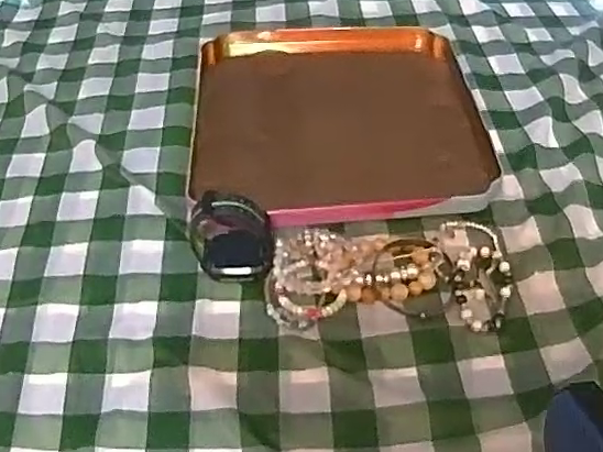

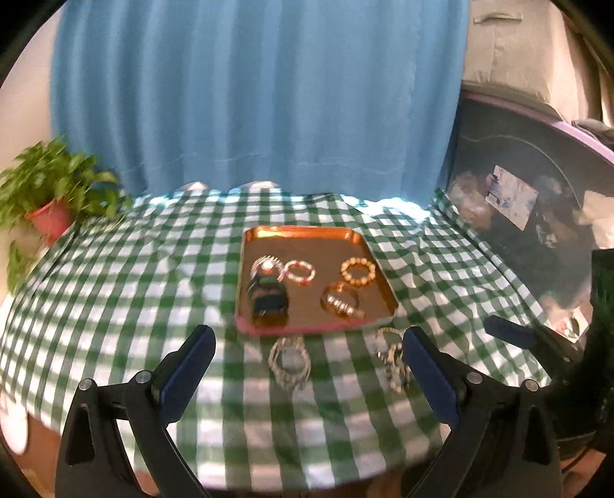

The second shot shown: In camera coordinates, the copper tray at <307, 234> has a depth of 20 in.
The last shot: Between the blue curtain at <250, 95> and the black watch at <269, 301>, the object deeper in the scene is the blue curtain.
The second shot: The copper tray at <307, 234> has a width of 10 in.
